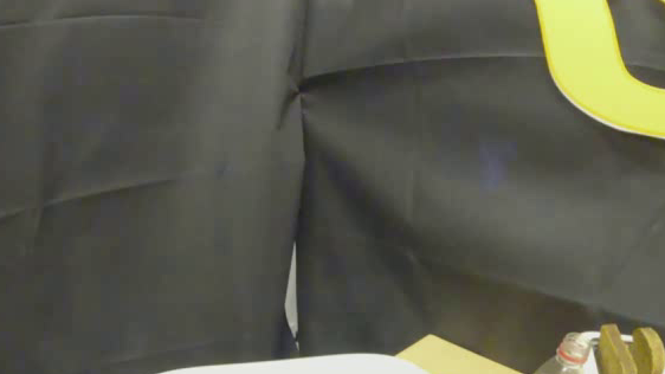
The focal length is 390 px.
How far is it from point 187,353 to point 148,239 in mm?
230

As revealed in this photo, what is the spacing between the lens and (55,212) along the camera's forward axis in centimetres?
42.1

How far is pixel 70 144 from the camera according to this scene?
0.432 meters

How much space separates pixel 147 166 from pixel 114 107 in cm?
11.4

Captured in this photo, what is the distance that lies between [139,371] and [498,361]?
0.579 metres

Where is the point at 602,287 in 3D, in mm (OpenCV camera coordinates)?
(341, 115, 368)

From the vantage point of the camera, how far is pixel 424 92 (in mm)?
527

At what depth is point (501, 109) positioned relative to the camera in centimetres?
45.2

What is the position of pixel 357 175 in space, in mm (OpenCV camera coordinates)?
(41, -22, 619)

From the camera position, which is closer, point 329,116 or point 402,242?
point 402,242

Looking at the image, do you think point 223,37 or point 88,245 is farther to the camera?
point 223,37

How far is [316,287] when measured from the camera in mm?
720

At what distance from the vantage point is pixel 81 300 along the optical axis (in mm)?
440

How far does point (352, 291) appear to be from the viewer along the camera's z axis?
0.658 meters

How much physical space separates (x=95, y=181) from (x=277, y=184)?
286 mm

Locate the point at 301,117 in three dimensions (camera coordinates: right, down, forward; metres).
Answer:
(-0.052, -0.137, 0.641)

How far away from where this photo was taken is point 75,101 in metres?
0.432

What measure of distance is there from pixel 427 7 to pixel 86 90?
503mm

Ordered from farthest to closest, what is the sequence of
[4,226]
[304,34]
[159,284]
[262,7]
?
[304,34] → [262,7] → [159,284] → [4,226]

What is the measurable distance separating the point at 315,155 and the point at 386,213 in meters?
0.178

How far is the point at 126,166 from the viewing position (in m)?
0.483

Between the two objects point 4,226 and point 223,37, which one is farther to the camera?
point 223,37

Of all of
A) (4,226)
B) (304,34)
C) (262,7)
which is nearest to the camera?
(4,226)
